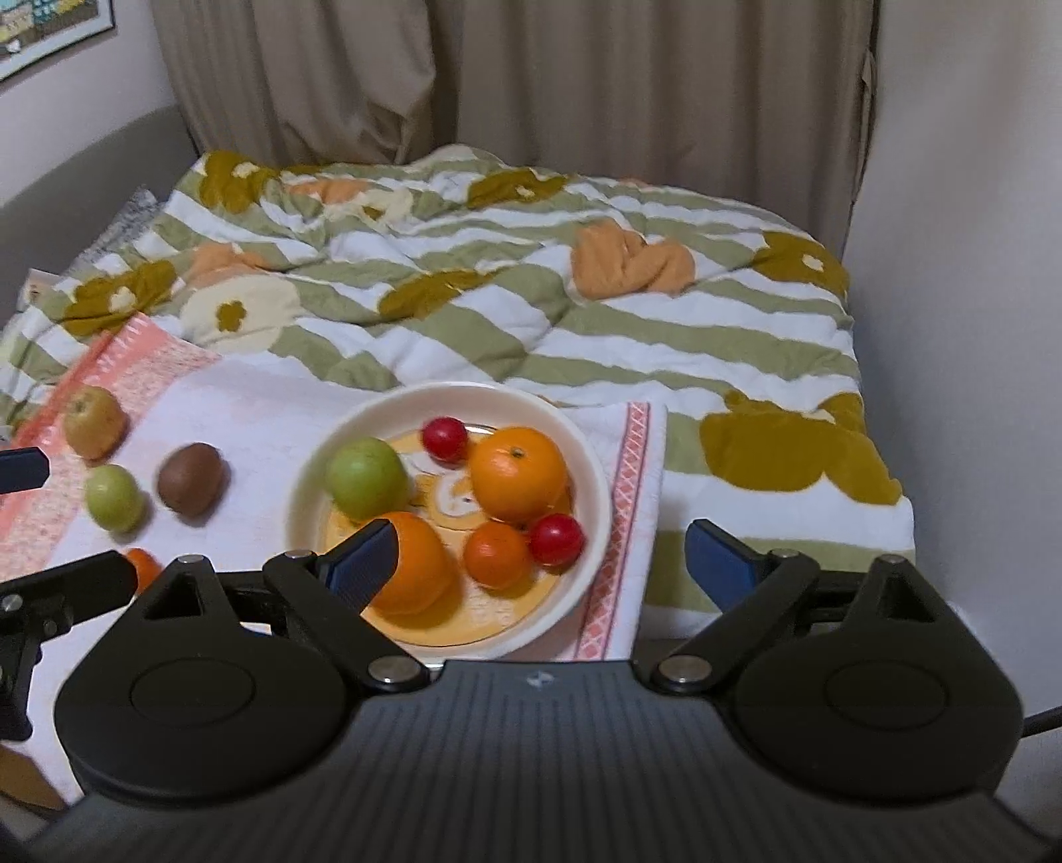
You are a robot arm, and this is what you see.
### Spin the picture a full turn in its own plane. Which side of the kiwi is the green apple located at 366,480 on then, right or left?
1. right
2. left
1

### Suppose the image were accidentally flipped horizontally. Would the kiwi then show up to the left or right of the small orange located at 518,471?
1. left
2. right
2

### Pushing the green apple from its right side in the image, would it travel toward the middle or the edge of the photo?
1. the edge
2. the middle
1

